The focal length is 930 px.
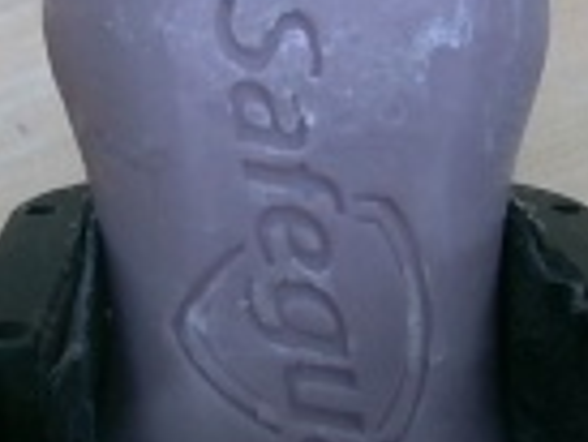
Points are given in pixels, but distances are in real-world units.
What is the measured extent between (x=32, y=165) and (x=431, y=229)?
0.122 meters

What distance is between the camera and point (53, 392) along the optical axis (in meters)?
0.066

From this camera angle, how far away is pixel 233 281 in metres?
0.073

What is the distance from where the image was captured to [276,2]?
69 millimetres

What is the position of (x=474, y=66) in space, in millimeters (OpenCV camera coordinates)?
(14, -12, 72)

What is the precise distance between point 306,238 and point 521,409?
25mm

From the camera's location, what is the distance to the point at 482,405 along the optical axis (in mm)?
80

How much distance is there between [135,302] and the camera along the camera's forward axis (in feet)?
0.250

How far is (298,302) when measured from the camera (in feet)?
0.239

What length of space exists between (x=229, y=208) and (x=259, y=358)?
1.2cm

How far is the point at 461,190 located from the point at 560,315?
12 millimetres

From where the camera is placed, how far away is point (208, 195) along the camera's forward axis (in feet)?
0.236

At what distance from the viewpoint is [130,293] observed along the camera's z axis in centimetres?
7.7

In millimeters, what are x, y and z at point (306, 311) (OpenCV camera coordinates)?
(1, 7, 73)

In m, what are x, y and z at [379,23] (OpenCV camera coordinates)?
(0.006, -0.015, 0.070)

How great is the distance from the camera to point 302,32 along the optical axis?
6.9 cm
